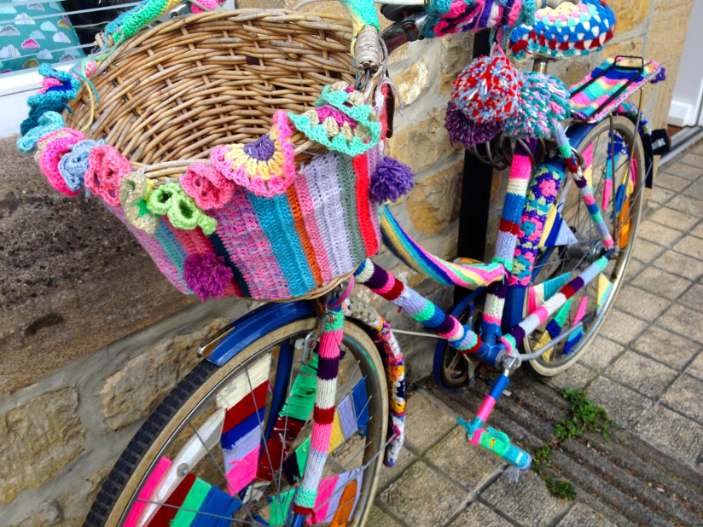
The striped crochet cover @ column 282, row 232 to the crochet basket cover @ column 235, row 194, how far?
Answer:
About 2.7 inches.
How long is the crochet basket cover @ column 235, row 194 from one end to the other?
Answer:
About 13.9 inches.
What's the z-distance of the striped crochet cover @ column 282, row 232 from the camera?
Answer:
About 31.9 inches.
